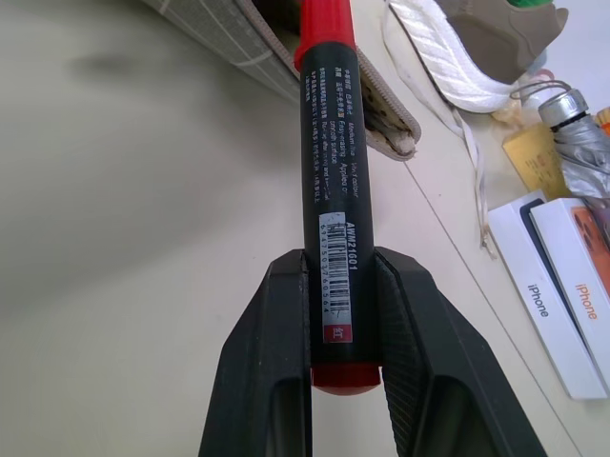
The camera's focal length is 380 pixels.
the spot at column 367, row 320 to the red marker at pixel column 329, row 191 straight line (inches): 1.2
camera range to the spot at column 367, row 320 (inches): 3.2
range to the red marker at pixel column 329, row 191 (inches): 3.5
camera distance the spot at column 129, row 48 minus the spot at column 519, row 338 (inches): -5.2
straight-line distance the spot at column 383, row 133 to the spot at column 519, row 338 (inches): 10.0
